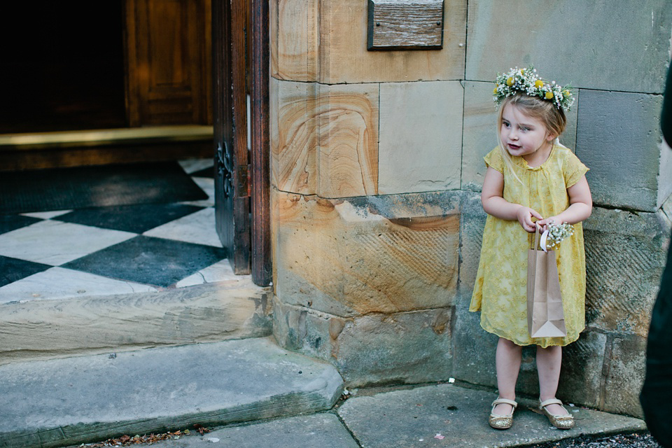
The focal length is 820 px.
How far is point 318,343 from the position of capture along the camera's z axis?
3.24 metres

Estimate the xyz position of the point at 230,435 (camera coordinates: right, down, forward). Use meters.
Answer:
(-0.37, 0.74, 2.87)

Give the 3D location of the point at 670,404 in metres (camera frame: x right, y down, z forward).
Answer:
(0.65, 0.35, 1.59)

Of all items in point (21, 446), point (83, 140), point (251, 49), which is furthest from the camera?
point (83, 140)

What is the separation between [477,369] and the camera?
329 centimetres

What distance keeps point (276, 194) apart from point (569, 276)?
1.13m

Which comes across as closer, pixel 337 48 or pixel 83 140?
pixel 337 48

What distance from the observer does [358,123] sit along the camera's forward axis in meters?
2.97

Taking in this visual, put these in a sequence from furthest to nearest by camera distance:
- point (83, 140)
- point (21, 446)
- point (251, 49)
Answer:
point (83, 140)
point (251, 49)
point (21, 446)

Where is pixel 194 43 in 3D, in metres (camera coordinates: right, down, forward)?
(-1.04, -1.32, 6.00)

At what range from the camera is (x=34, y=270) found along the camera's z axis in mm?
3527

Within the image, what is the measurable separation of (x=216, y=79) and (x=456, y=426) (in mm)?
1926

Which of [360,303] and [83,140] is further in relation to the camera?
[83,140]

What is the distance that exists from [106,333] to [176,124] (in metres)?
3.15

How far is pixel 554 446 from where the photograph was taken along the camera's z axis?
9.44 feet

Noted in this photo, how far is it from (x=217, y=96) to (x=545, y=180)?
174 centimetres

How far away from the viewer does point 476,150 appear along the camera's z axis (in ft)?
10.2

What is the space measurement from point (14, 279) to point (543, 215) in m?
2.16

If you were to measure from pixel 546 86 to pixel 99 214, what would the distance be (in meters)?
2.71

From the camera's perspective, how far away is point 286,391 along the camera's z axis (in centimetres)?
300

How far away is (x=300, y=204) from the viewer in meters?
3.12

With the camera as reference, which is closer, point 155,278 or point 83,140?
point 155,278

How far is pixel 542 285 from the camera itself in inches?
105
